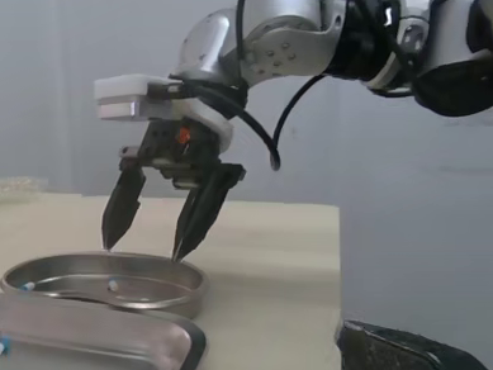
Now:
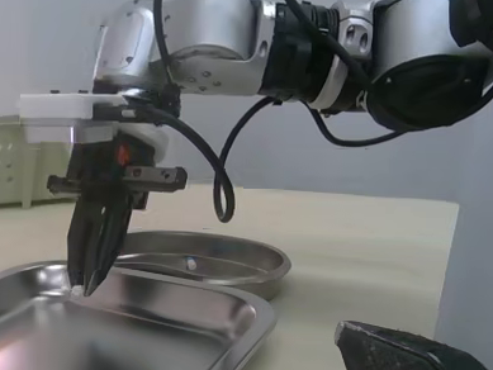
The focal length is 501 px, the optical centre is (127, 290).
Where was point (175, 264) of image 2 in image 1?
[94, 287]
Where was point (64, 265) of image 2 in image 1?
out of view
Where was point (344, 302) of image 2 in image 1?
[260, 313]
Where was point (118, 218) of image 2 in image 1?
moved
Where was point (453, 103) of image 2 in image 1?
moved
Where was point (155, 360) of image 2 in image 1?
out of view
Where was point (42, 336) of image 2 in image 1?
out of view
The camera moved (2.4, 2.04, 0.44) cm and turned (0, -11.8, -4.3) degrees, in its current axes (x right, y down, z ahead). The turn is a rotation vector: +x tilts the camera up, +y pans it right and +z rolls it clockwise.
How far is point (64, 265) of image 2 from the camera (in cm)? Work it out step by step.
Same point in image 1: out of view, so can't triangulate
Depth ≈ 38.4 cm
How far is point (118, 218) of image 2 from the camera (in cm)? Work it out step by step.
Same point in image 1: it moved, so can't triangulate
Depth ≈ 32.3 cm
